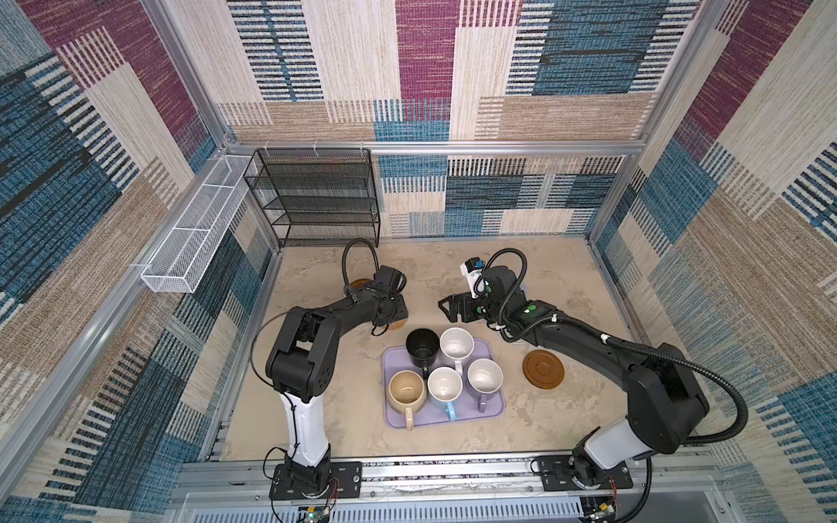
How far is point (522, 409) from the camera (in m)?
0.85
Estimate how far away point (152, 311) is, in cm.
69.9
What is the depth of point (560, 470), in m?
0.75
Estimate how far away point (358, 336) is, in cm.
99.8
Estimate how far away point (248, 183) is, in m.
0.88
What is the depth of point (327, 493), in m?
0.73
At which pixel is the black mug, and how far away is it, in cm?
(423, 347), 93.1 cm
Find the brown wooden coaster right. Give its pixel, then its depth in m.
(544, 369), 0.902 m
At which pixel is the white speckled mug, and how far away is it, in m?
(457, 344), 0.939 m
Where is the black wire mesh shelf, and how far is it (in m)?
(310, 197), 1.121 m
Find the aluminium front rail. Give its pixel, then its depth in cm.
(395, 477), 76.2 cm
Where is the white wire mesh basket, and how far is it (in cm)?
(178, 263), 71.4 cm
